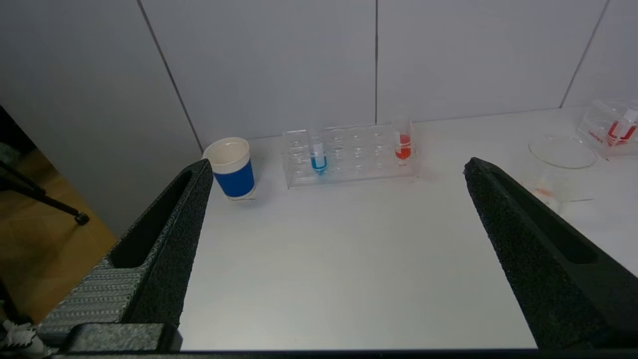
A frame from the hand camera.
Question: depth of point (x=53, y=319)
Report lengths in cm. Tell me briefly.
Answer: That's 6.1 centimetres.

Question: Can you measure point (x=405, y=85) to point (x=255, y=112)? Report lengths in cm. Tell me briefly.
Answer: Just about 32.1 centimetres.

Question: Estimate how far from the lens point (x=603, y=274) is. Report lengths in cm. Tell me briefly.
Answer: I'd estimate 6.9 centimetres.

Question: how far away is point (x=344, y=69) from the camera in this shot
Report lengths in cm. Tell me briefly.
Answer: Estimated at 63.1 centimetres.

Question: Looking at this photo, what's the depth of point (x=17, y=223)? Report lengths in cm. Tell me briefly.
Answer: Somewhere near 176.3 centimetres.

Question: Going by depth from the camera, is point (x=378, y=232) the nearer one relative to point (x=255, y=112)? Return a boolean.
Answer: true

